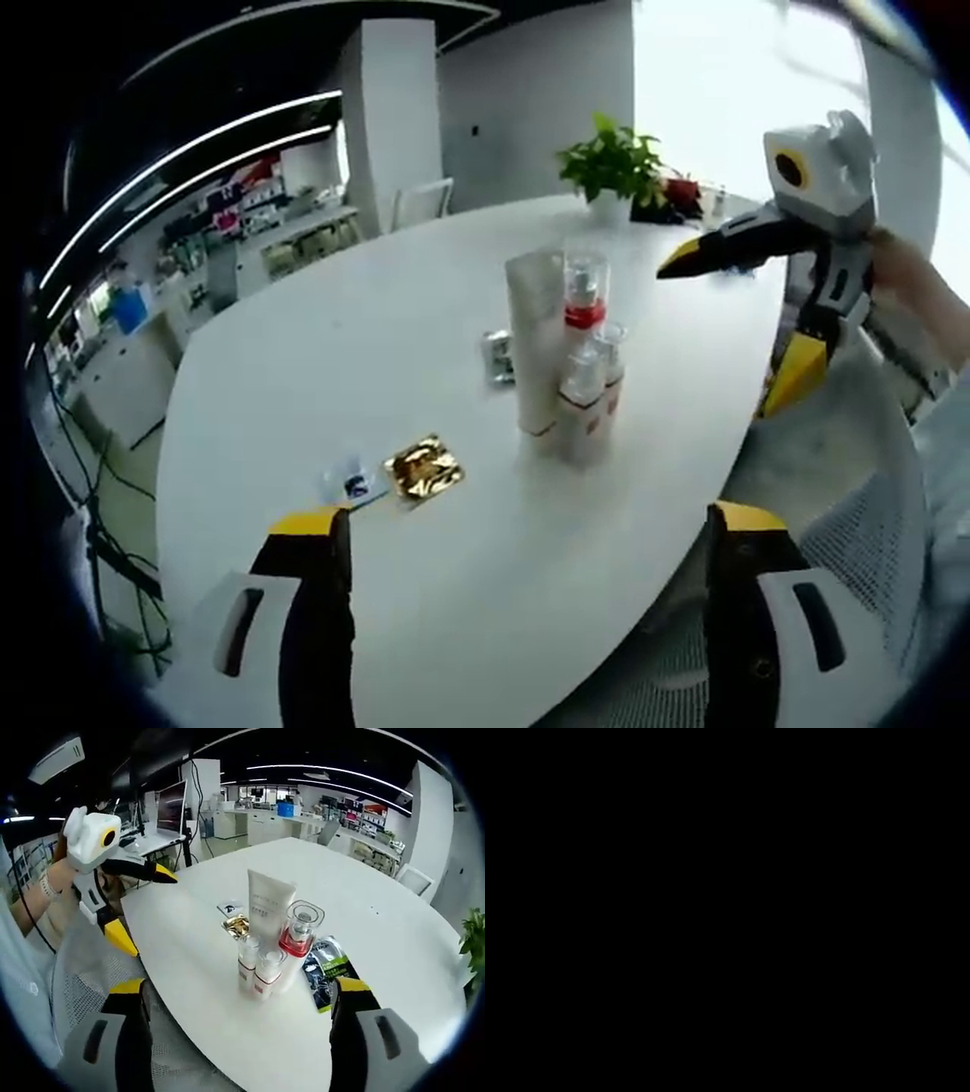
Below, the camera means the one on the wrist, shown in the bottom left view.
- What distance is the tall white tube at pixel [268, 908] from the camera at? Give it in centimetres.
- 17.9cm
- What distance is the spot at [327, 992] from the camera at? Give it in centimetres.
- 22.8cm
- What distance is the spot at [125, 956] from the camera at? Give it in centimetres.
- 27.1cm
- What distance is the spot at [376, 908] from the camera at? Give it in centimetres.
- 41.5cm
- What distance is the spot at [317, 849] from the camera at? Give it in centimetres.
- 87.6cm
